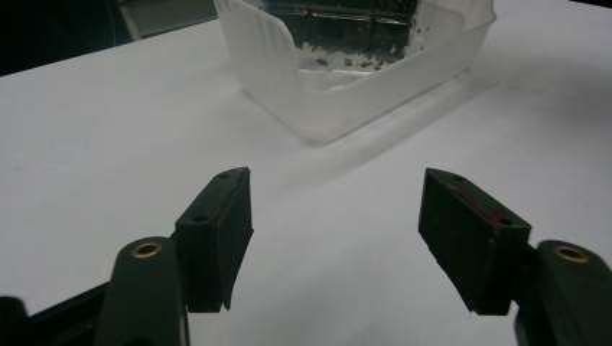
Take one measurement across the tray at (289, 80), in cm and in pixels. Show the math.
Actual size ≈ 22.4 cm
Edges: (235, 71), (462, 71)
Apparent size = 462 - 235 = 227 px
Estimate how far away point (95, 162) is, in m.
0.239
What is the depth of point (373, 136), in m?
0.255
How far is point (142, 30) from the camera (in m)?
1.459
